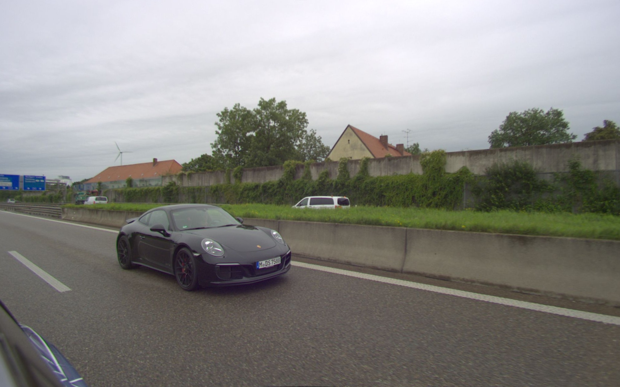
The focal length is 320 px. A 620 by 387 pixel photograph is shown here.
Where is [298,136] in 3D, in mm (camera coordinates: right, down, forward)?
(-1027, -7817, 46415)

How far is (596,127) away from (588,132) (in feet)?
9.12

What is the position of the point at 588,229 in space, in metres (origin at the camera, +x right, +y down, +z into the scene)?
(4.10, 0.52, 4.67)

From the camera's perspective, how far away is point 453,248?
552cm

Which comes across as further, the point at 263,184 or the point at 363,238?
the point at 263,184

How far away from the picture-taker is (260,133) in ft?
160

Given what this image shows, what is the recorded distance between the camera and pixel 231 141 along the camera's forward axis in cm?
5039

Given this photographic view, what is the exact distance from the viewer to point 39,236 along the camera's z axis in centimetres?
1275

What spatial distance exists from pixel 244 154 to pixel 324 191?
2113cm

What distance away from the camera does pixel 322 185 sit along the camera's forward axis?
37786 millimetres

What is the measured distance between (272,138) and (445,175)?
27908 mm

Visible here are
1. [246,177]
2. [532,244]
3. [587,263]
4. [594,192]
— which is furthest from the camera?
[246,177]

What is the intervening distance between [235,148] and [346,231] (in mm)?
46291

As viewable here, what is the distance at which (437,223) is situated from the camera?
5.98 meters

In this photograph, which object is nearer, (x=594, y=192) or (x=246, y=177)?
(x=594, y=192)

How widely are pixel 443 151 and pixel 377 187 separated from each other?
7.07 metres

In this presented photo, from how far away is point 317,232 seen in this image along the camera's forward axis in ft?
24.6

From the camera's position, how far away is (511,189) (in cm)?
2647

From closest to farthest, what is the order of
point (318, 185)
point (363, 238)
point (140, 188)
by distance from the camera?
point (363, 238) < point (318, 185) < point (140, 188)

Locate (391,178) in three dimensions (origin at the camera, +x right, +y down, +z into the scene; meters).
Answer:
(8.77, -1.35, 32.77)

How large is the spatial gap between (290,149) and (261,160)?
478cm

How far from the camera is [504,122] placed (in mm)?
69078

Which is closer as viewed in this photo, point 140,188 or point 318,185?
point 318,185
